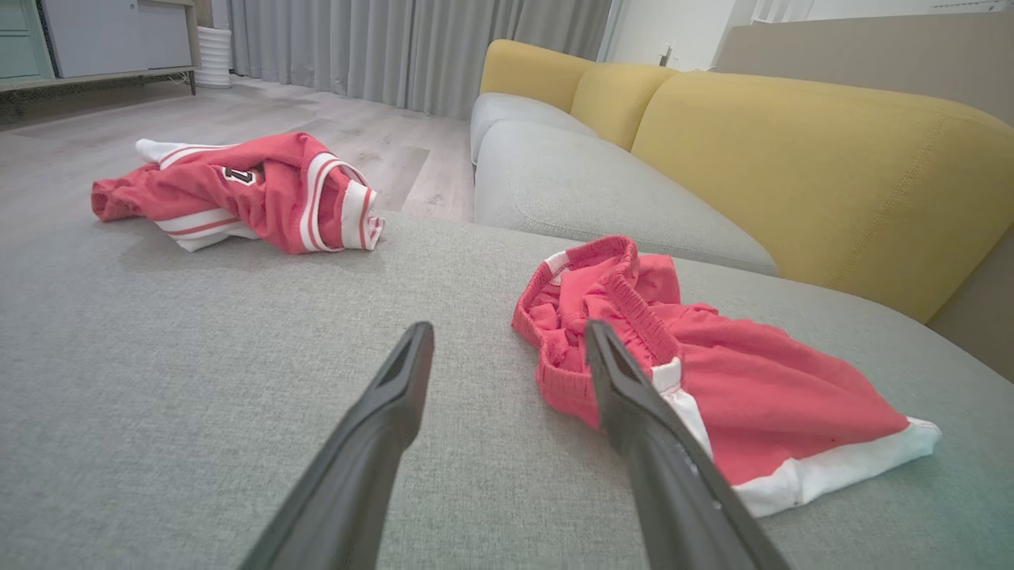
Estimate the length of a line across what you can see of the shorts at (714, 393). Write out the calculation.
Real size ≈ 24.6 cm
Endpoints: (528, 283), (861, 480)
Size in the image = √((861 − 528)² + (480 − 283)²) = 387 px
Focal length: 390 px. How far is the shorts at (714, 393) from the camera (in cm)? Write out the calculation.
Distance from the camera = focal length × real size / size in the image = 390 × 24.6 / 387 = 24.8 cm
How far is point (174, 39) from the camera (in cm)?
201.7
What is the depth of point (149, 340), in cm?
20.9
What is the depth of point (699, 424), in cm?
18.4
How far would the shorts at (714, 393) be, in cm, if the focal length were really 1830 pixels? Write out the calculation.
Distance from the camera = focal length × real size / size in the image = 1830 × 24.6 / 387 = 116.3 cm
